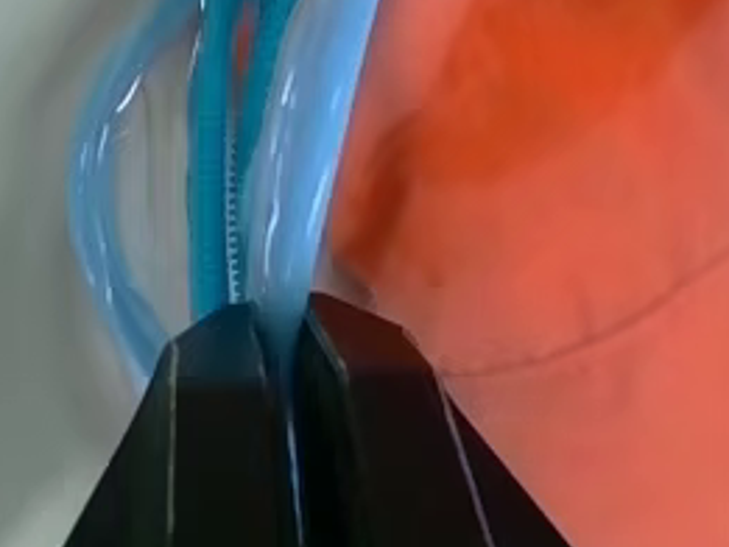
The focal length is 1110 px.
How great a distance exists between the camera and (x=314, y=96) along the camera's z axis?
98 mm

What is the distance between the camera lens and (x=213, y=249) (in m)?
0.10

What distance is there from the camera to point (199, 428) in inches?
2.80

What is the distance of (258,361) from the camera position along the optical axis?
79 mm

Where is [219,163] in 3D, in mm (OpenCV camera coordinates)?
(-14, -10, 102)

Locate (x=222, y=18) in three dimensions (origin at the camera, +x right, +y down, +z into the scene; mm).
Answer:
(-15, -26, 110)

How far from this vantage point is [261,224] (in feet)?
0.31

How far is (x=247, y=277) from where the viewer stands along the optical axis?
0.09 meters

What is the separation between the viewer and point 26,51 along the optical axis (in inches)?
4.89

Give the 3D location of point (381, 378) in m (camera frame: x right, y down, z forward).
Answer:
(0.001, 0.007, 0.078)

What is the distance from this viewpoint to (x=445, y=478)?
0.07 m

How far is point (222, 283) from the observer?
96 millimetres
